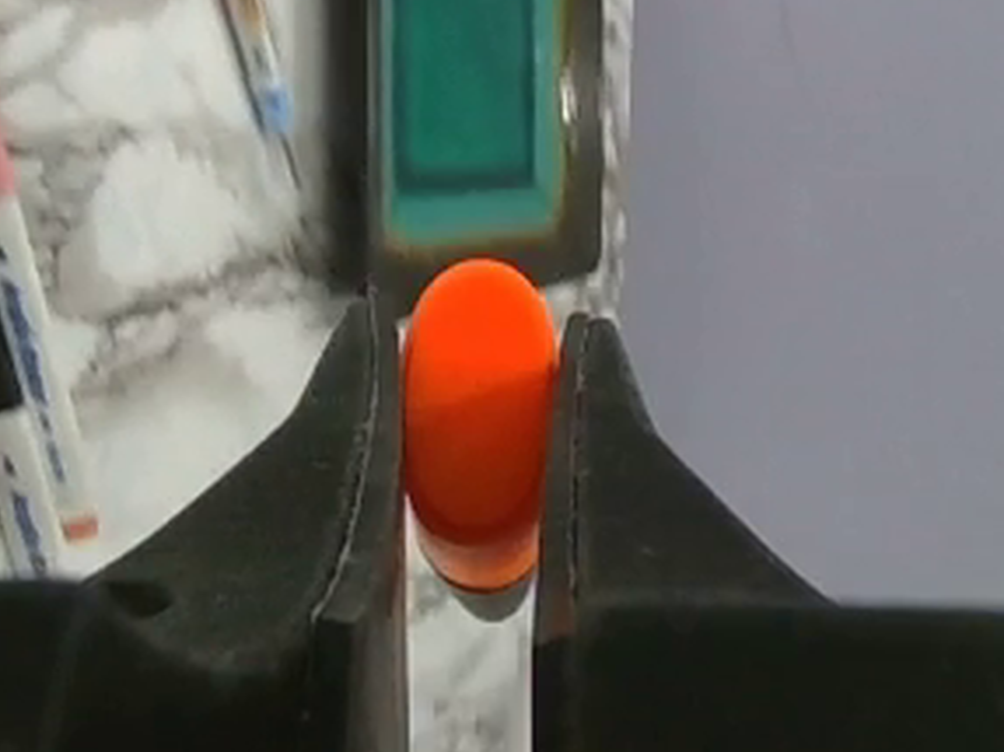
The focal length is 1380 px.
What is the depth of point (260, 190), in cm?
43.3
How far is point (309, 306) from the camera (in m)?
0.459
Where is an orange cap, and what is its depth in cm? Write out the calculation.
Position in the image: (481, 337)
Opposite edges: (479, 260), (479, 592)
Apparent size = 592 - 260 = 332 px
Actual size ~ 3.1 cm
Distance from the camera = focal length * actual size / apparent size = 1380 * 3.1 / 332 = 12.9 cm
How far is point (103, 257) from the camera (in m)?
0.366
